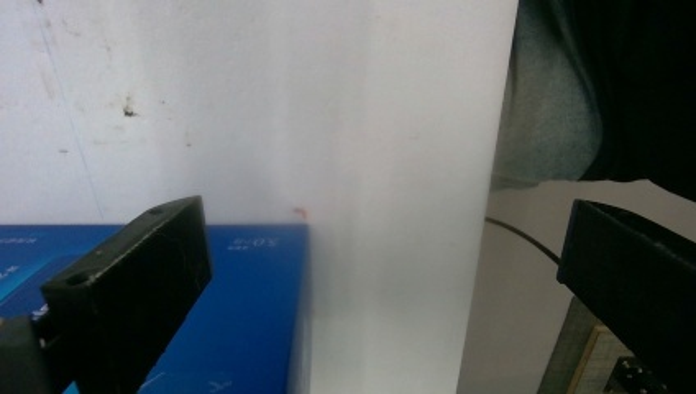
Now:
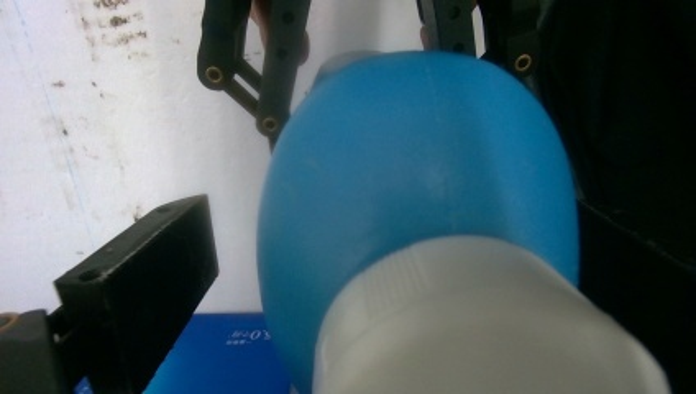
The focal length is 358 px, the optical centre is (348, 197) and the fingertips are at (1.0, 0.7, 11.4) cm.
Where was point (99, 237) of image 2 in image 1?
[84, 133]
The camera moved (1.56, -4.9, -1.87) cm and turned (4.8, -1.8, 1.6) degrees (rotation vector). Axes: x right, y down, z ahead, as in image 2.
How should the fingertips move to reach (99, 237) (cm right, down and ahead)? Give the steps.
Same point in image 1: (84, 133)
Lens distortion: small
Without the rotation = (84, 133) rotated by (-4.8, 1.8, -1.6) degrees = (102, 172)
Disparity in y = 172 - 237 = -65 px
Pixels from centre = 172 - 197 = -25 px
Depth = (focal length × move down - pixels from centre × move ahead) / disparity = (358 × (-4.9) - (-25) × (-1.87)) / (-65) = (-1754.2 - 46.75) / (-65) = -1800.95 / (-65) = 27.7 cm
Right of the camera ≈ -19.5 cm
Down from the camera ≈ 3.1 cm
Offset = (right, down, depth) - fingertips = (-19.5, 3.1, 27.7) - (1.0, 0.7, 11.4) = (-20.5, 2.4, 16.3) cm
Would the fingertips close on that exact spot? no
